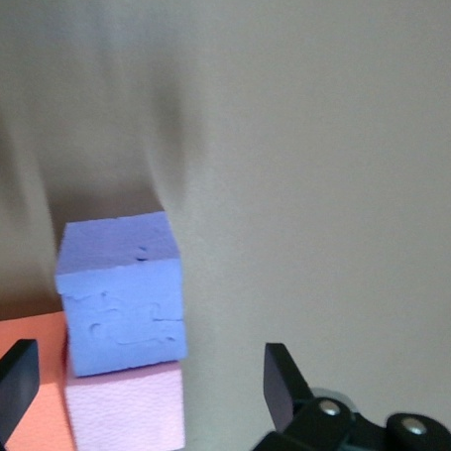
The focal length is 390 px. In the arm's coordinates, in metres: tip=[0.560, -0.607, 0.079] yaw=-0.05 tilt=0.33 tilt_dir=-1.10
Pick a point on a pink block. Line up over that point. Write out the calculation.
Pink block: at (128, 410)
Spot straight below the gripper: (148, 335)
Gap right in the image ≈ -0.012 m
Gap up in the image ≈ -0.040 m
Image right, in the arm's axes = (cos(yaw), sin(yaw)) = (cos(-0.05), sin(-0.05)) = (0.999, -0.050)
Image up, in the arm's axes = (-sin(yaw), cos(yaw)) = (0.050, 0.999)
Move = gap right × image right + gap up × image up = -0.012 × (0.999, -0.050) + (-0.040) × (0.050, 0.999) = (-0.014, -0.039) m
Goal = tip + move = (0.560, -0.607) + (-0.014, -0.039) = (0.546, -0.646) m
Distance to move = √((-0.014)² + (-0.039)²) = 0.041 m
Lined up before the move (within 0.02 m)? 0.041 ≥ 0.02, so no
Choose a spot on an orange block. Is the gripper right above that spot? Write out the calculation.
Orange block: at (42, 430)
Spot straight below the gripper: (148, 335)
Gap right in the image ≈ -0.056 m
Gap up in the image ≈ -0.052 m
Image right, in the arm's axes = (cos(yaw), sin(yaw)) = (cos(-0.05), sin(-0.05)) = (0.999, -0.050)
Image up, in the arm's axes = (-sin(yaw), cos(yaw)) = (0.050, 0.999)
Move = gap right × image right + gap up × image up = -0.056 × (0.999, -0.050) + (-0.052) × (0.050, 0.999) = (-0.059, -0.049) m
Goal = tip + move = (0.560, -0.607) + (-0.059, -0.049) = (0.501, -0.656) m
Distance to move = √((-0.059)² + (-0.049)²) = 0.077 m
Lined up (within 0.02 m)? 0.077 ≥ 0.02, so no
